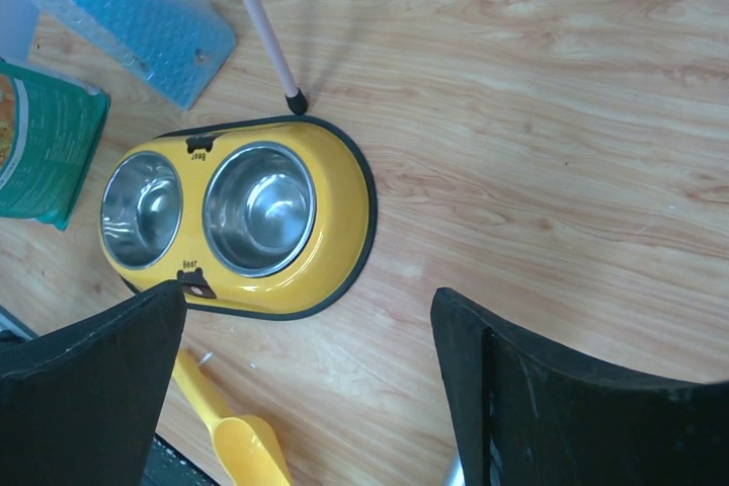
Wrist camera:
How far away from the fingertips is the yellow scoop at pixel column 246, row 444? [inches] Looks like 12.7 in.
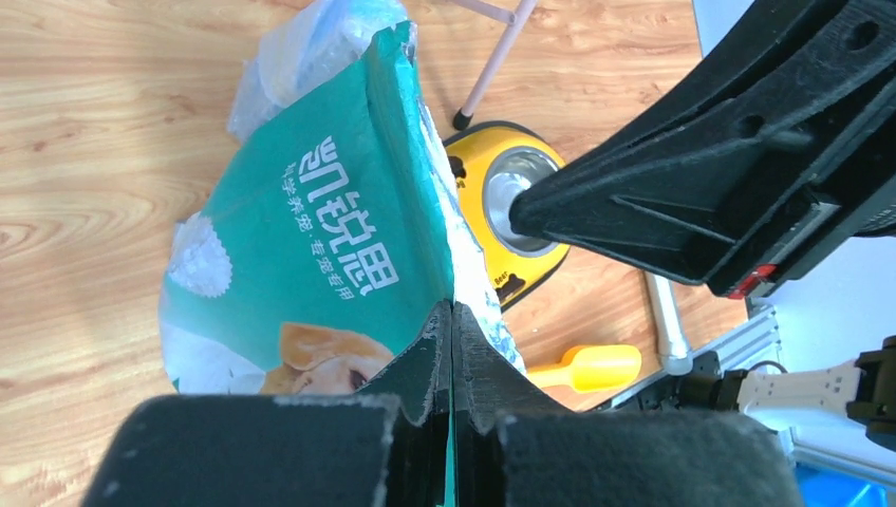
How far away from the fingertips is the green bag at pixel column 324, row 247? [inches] Looks like 2.3 in.
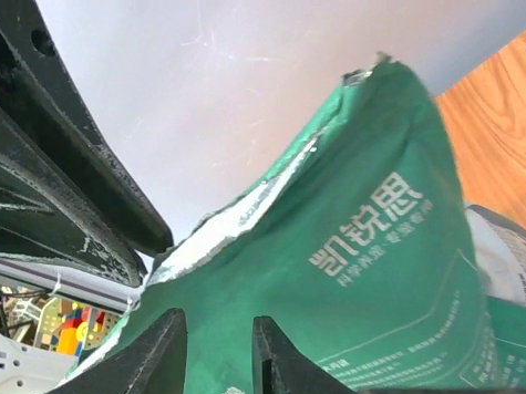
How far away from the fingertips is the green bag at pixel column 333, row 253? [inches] Looks like 1.7 in.
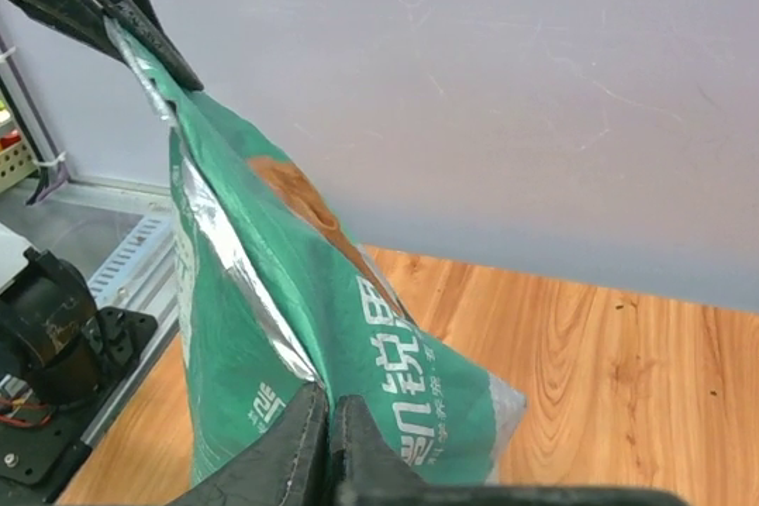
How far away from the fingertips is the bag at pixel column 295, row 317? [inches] Looks like 1.0 in.
